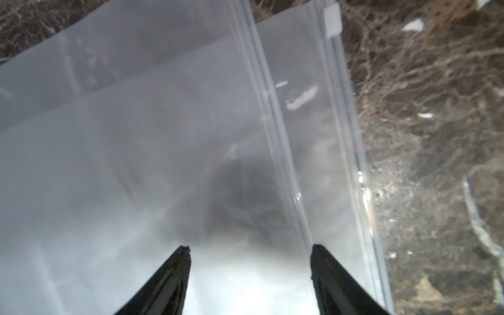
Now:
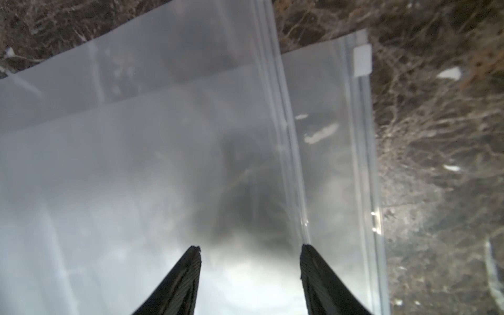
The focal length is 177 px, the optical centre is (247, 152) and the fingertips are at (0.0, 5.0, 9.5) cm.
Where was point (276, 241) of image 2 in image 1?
[270, 213]
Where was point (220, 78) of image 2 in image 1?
[197, 55]
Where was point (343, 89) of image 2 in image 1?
[318, 51]
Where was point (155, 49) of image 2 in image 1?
[128, 33]
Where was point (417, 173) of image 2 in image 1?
[395, 125]
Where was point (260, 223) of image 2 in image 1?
[252, 197]
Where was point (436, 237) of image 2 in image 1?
[419, 184]
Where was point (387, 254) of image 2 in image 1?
[376, 210]
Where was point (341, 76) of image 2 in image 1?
[315, 39]
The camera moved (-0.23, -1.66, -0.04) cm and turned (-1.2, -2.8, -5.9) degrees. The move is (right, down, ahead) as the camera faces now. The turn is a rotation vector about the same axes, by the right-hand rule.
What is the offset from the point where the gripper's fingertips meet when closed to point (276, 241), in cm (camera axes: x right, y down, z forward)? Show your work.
Match in image 1: (270, 213)
Lens distortion: small
Without the rotation = (270, 213) rotated by (1.2, 2.8, 5.9) degrees = (272, 212)
Parallax in y = 212 - 241 = -29 px
Pixels from centre = 212 - 152 = 60 px
Depth = (focal length * move down - pixels from centre * move ahead) / parallax = (177 * (-1.66) - 60 * (-0.04)) / (-29) = (-293.82 - (-2.4)) / (-29) = -291.42 / (-29) = 10.0 cm
Right of the camera ≈ 1.7 cm
Down from the camera ≈ 4.8 cm
From the fingertips = (right, down, depth) - fingertips = (1.7, 4.8, 10.0) - (0.0, 5.0, 9.5) = (1.7, -0.2, 0.5) cm
Is that point where the fingertips would close? maybe
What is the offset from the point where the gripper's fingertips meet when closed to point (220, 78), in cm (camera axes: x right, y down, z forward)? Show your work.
Match in image 1: (197, 55)
Lens distortion: small
Without the rotation = (197, 55) rotated by (1.2, 2.8, 5.9) degrees = (216, 47)
Parallax in y = 47 - 78 = -31 px
Pixels from centre = 47 - 152 = -105 px
Depth = (focal length * move down - pixels from centre * move ahead) / parallax = (177 * (-1.66) - (-105) * (-0.04)) / (-31) = (-293.82 - 4.2) / (-31) = -298.02 / (-31) = 9.6 cm
Right of the camera ≈ -1.5 cm
Down from the camera ≈ -3.8 cm
From the fingertips = (right, down, depth) - fingertips = (-1.5, -3.8, 9.6) - (0.0, 5.0, 9.5) = (-1.5, -8.8, 0.1) cm
Is that point where the fingertips would close? no
